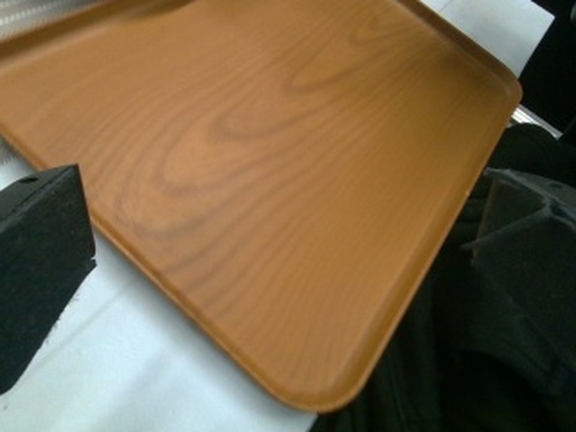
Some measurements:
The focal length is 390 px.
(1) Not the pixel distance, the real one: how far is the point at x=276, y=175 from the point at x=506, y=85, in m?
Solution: 0.276
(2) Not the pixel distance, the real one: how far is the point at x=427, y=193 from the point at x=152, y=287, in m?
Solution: 0.195
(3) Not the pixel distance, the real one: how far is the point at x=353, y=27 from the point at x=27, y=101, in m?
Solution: 0.268
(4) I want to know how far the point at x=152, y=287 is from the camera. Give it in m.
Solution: 0.186
